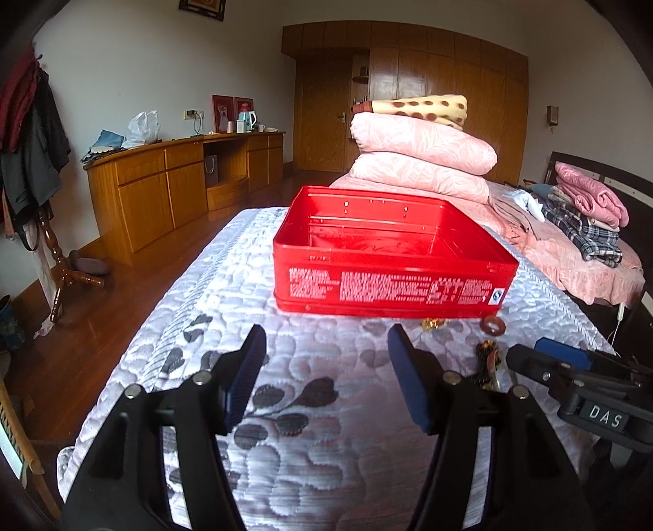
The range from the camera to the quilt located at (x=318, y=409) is 14.5 cm.
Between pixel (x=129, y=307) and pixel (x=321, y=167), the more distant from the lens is pixel (x=321, y=167).
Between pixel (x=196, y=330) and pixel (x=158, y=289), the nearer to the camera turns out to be pixel (x=196, y=330).
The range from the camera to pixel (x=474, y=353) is 18.8 cm.
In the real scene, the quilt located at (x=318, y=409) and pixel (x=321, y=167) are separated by 414.0 cm, point to point.
